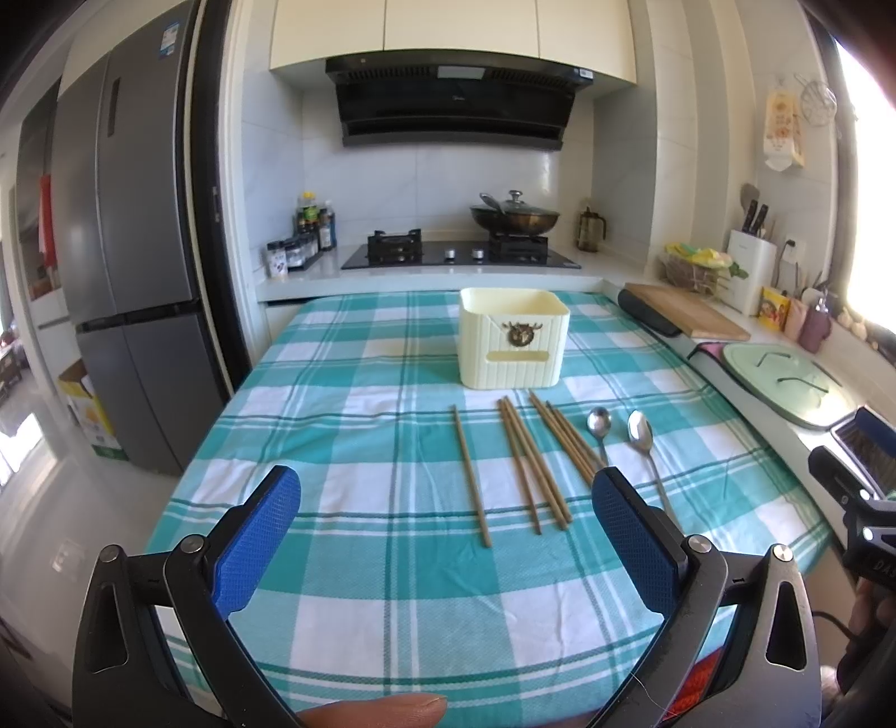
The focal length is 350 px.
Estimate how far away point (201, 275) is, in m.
0.759
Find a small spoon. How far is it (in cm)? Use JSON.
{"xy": [598, 423], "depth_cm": 42.8}
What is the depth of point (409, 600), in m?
0.243
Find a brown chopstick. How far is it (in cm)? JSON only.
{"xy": [468, 463], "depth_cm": 39.0}
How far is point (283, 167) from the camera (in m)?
0.961
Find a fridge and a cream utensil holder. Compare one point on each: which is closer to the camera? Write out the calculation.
Fridge: pixel (157, 345), depth ≈ 85.0 cm
Cream utensil holder: pixel (511, 340), depth ≈ 47.9 cm
Compare the depths: 47.9 < 85.0
Answer: cream utensil holder
